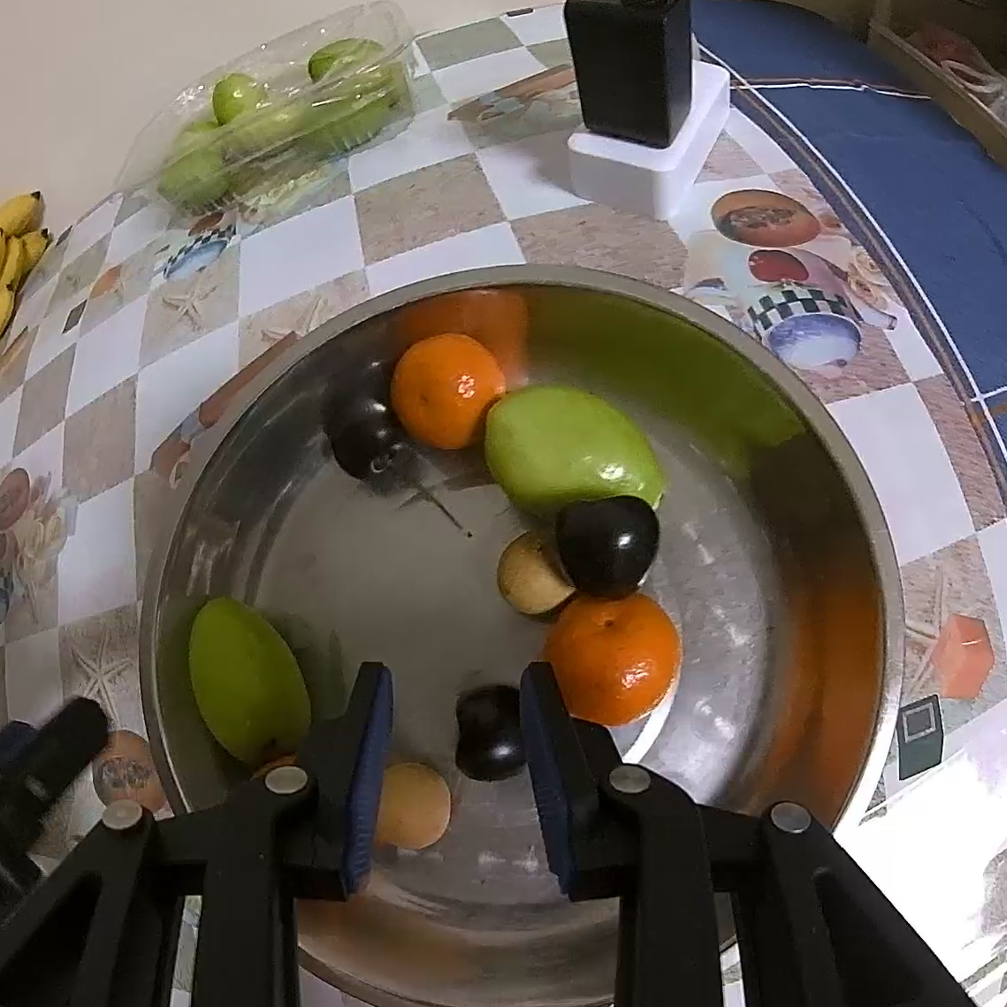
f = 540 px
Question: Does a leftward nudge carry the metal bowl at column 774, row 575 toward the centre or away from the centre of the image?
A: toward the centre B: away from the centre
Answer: A

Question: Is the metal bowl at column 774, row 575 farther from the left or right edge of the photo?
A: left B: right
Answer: A

